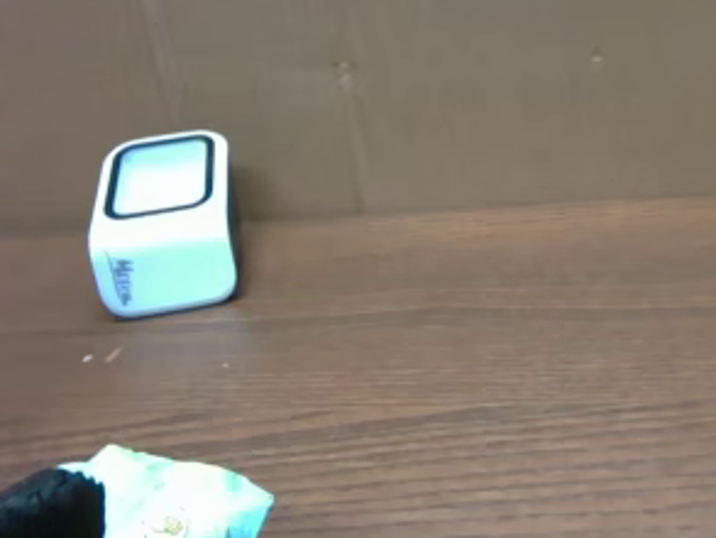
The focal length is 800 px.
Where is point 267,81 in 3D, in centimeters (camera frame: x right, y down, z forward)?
(-6.8, -14.6, 62.7)

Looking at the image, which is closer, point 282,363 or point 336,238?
point 282,363

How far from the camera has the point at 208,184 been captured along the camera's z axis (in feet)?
1.845

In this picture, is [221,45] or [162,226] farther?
[221,45]

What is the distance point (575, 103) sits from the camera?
0.576 metres

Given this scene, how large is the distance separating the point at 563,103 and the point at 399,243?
0.162m

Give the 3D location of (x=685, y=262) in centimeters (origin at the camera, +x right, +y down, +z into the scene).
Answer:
(21.7, -0.4, 50.1)

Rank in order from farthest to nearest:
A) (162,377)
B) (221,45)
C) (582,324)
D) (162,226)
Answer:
(221,45) → (162,226) → (162,377) → (582,324)

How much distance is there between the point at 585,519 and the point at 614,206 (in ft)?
1.061

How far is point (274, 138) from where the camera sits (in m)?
0.649

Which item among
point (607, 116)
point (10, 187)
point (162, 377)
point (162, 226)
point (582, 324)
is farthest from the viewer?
point (10, 187)

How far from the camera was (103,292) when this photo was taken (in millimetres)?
547

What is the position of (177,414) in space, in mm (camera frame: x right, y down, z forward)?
(-95, 78, 454)

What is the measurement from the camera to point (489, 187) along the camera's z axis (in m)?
0.625

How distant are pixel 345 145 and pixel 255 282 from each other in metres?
0.137

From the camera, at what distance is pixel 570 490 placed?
34.7cm

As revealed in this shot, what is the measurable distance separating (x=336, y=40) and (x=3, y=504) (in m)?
0.547

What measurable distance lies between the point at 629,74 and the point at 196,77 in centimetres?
33.4

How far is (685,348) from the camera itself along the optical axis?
42.1cm

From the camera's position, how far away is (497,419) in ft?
1.310

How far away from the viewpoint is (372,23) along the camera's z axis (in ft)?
1.919

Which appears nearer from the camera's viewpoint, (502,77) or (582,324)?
(582,324)

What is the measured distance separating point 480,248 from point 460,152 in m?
0.090
